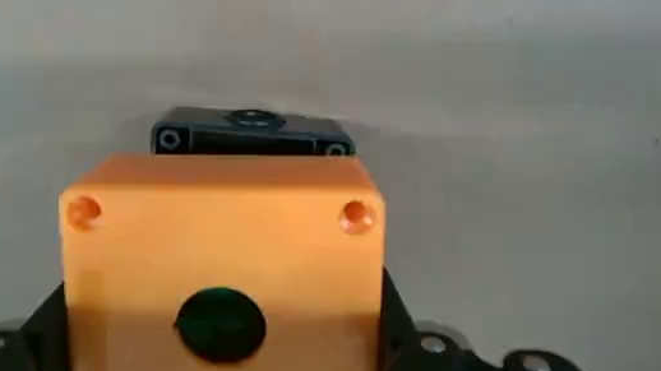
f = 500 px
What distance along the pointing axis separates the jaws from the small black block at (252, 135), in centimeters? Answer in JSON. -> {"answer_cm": 1.7}
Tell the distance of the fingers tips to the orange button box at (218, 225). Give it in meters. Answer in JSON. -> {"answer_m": 0.050}
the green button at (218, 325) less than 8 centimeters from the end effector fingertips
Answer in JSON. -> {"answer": true}
